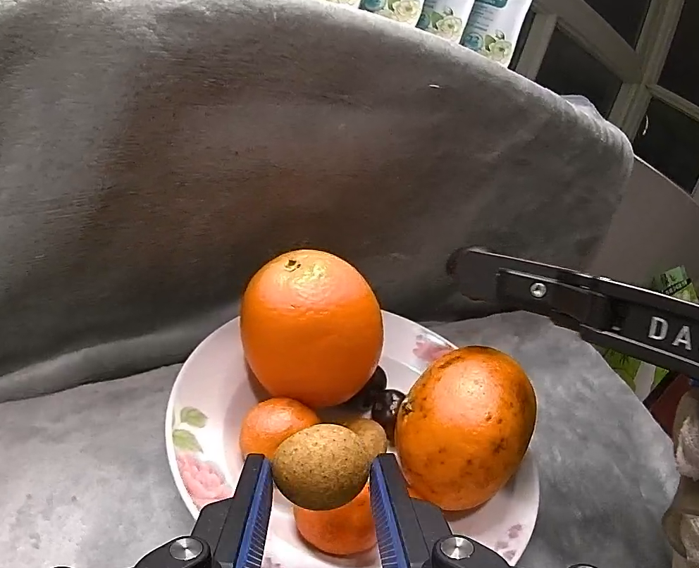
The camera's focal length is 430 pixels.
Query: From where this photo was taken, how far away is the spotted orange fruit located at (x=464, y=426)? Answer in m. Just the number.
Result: 0.152
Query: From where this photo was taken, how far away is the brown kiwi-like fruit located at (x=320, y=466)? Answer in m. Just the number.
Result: 0.106
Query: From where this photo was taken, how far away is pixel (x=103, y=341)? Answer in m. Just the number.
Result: 0.201
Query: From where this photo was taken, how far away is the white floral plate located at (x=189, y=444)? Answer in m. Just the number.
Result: 0.156
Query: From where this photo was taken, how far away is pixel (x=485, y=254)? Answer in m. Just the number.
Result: 0.163
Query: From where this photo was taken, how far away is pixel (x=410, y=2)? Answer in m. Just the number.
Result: 0.346
